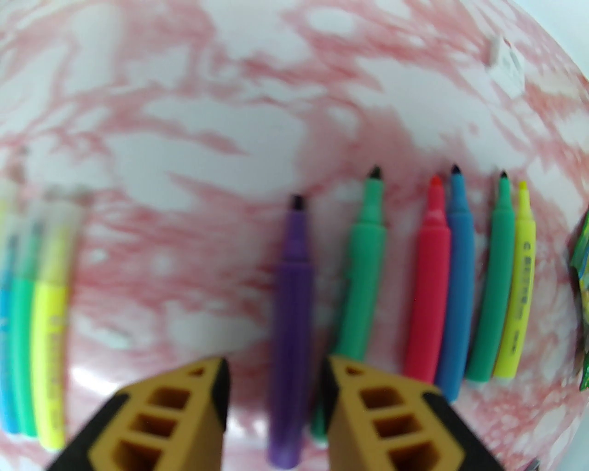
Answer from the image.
<question>In this photo, which edge of the bared purple pen at 293,308 faces toward the yellow pen at 524,254: right or left?</question>
<answer>right</answer>
<question>If the robot finishes with the yellow pen at 524,254 and moves on to the bared purple pen at 293,308, is its sideways motion in the image to the right or left?</question>
<answer>left</answer>
